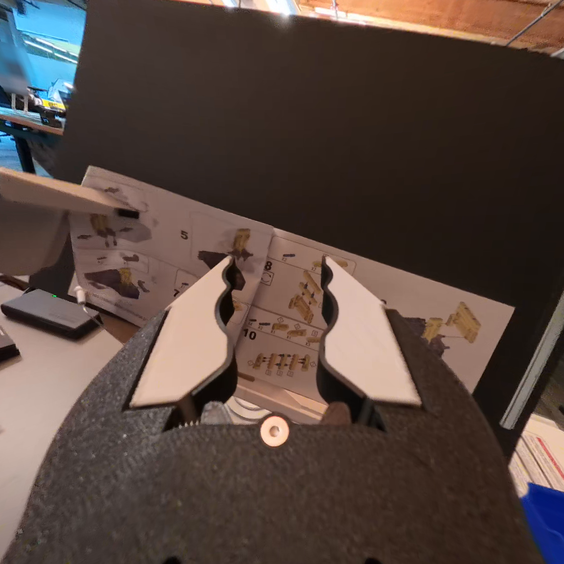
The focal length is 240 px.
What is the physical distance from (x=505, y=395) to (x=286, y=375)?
6.54 inches

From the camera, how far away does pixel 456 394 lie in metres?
0.064

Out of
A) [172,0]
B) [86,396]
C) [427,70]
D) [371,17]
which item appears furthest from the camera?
[371,17]

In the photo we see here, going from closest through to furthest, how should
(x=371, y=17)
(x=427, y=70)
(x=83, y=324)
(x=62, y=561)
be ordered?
(x=62, y=561) < (x=427, y=70) < (x=83, y=324) < (x=371, y=17)

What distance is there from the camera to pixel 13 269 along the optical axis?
13.9cm

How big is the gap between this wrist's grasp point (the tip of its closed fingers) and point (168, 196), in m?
0.132

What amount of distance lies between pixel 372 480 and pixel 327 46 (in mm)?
255

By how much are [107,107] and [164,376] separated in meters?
0.272

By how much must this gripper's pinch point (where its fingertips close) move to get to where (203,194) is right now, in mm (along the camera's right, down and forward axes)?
(-68, -62, 52)

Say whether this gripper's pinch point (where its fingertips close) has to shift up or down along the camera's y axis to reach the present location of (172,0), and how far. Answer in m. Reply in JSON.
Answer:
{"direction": "up", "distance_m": 0.224}

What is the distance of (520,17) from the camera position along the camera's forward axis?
328.5cm

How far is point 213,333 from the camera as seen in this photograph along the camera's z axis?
0.082m

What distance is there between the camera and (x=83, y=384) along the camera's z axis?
308 millimetres

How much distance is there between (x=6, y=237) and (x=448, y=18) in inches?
225.32

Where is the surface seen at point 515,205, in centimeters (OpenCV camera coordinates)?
(16.5, -5.4, 16.8)

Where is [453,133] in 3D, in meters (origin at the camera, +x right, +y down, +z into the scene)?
(0.123, -0.106, 0.169)

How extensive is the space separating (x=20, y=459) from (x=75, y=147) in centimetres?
31.1

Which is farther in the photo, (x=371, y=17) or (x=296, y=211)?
(x=371, y=17)

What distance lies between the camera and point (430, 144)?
0.565ft

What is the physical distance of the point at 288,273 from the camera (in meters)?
0.196

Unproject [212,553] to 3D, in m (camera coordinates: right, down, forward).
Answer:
(-0.011, 0.043, 0.037)

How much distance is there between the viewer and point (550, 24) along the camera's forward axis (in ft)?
10.639

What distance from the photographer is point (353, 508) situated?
0.042 meters

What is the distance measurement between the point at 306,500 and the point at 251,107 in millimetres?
238

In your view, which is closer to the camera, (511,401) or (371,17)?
(511,401)

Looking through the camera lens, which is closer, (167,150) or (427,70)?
(427,70)

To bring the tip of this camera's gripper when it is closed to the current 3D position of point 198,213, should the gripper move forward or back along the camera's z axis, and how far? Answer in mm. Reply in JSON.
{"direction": "forward", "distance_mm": 53}
